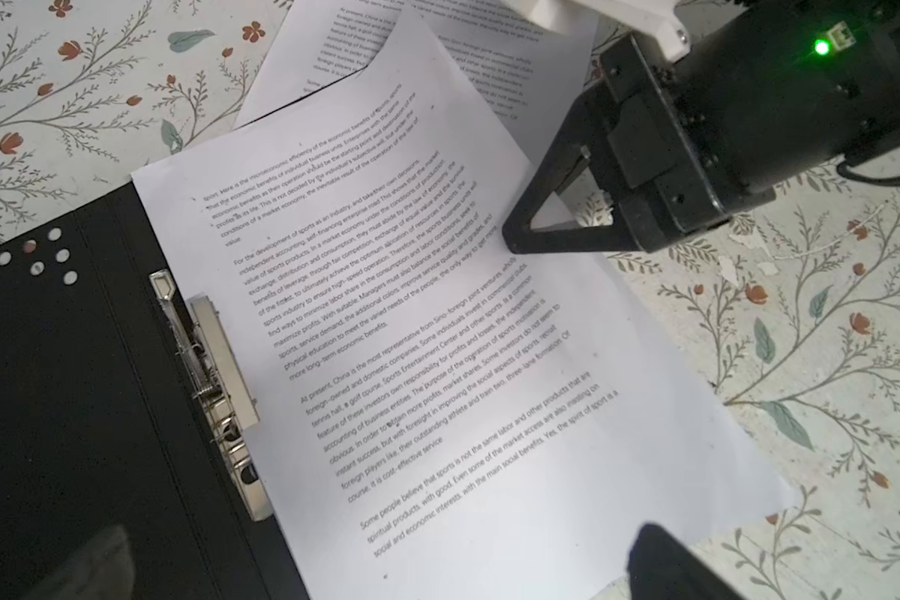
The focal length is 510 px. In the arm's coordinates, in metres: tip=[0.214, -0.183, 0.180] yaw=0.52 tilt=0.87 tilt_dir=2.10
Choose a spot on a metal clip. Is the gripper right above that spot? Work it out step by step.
Metal clip: pixel (214, 353)
Going straight down, the gripper lands at: (378, 520)
Error right in the picture ≈ -0.081 m
Error up in the picture ≈ 0.073 m
Picture right, in the arm's axes = (cos(yaw), sin(yaw)) = (cos(0.52), sin(0.52)) = (0.868, 0.497)
Picture up, in the arm's axes = (-sin(yaw), cos(yaw)) = (-0.497, 0.868)
Move = error right × picture right + error up × picture up = -0.081 × (0.868, 0.497) + 0.073 × (-0.497, 0.868) = (-0.107, 0.023) m
New position = tip + move = (0.214, -0.183) + (-0.107, 0.023) = (0.107, -0.160) m
Length of the move = √((-0.107)² + 0.023²) = 0.109 m
Lined up (within 0.02 m)? 0.109 ≥ 0.02, so no
